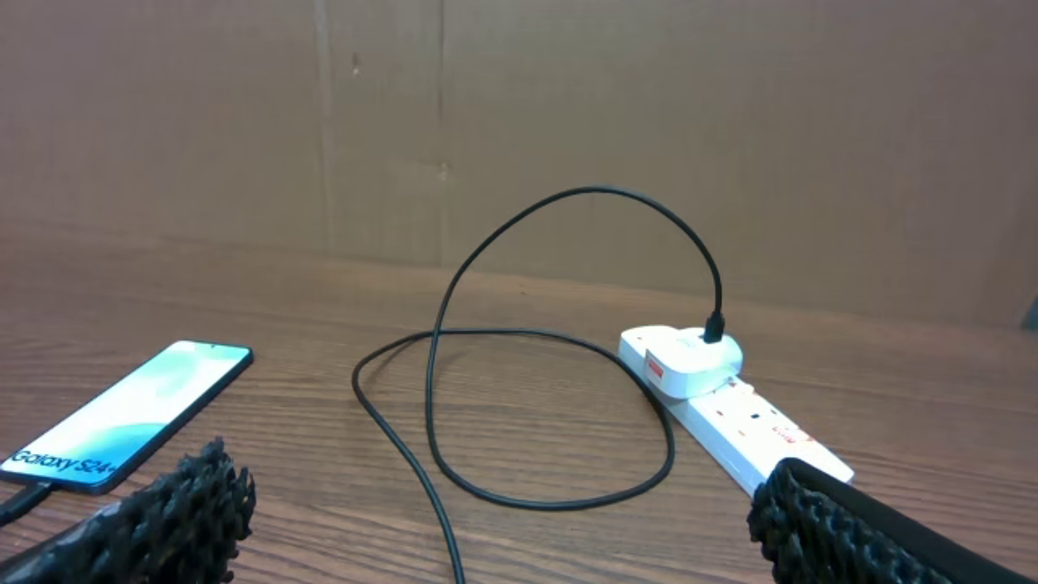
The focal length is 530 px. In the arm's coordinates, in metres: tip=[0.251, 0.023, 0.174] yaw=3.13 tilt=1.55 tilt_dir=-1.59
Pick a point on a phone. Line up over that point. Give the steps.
Phone: at (88, 453)
Where the gripper would land: below the picture
Offset right in the picture ≈ -0.265 m
Offset up in the picture ≈ 0.184 m
Picture right, in the arm's axes = (cos(yaw), sin(yaw)) = (cos(3.13), sin(3.13)) = (-1.000, 0.012)
Picture up, in the arm's axes = (-sin(yaw), cos(yaw)) = (-0.012, -1.000)
Move = offset right × picture right + offset up × picture up = -0.265 × (-1.000, 0.012) + 0.184 × (-0.012, -1.000) = (0.263, -0.187) m
Target = tip + move = (0.251, 0.023) + (0.263, -0.187) = (0.514, -0.164) m
Distance to move = √(0.263² + (-0.187)²) = 0.323 m
Lined up before moving (within 0.02 m)? 0.323 ≥ 0.02, so no
